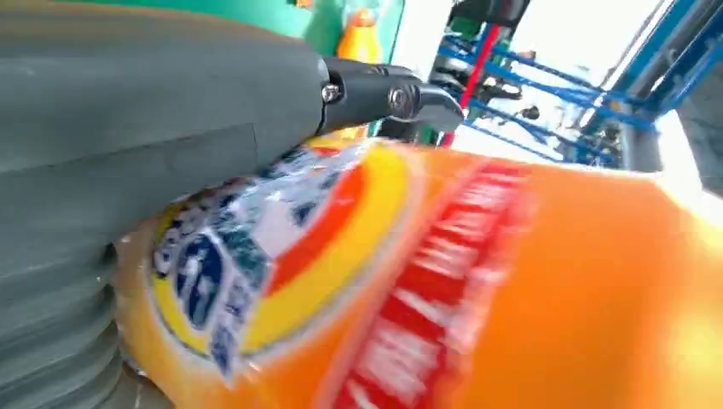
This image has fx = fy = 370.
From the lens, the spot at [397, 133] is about 1124 mm away.
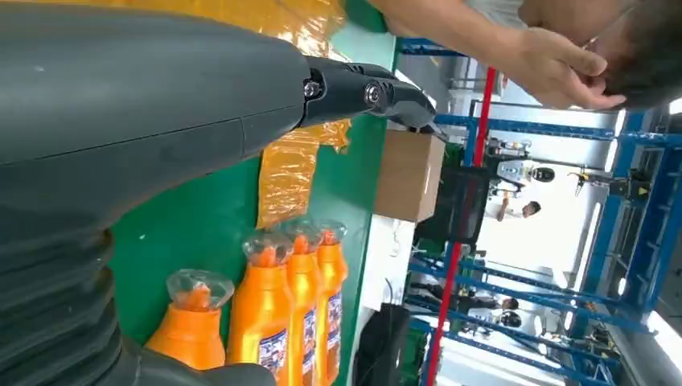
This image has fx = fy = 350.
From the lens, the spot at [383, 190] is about 849 mm away.
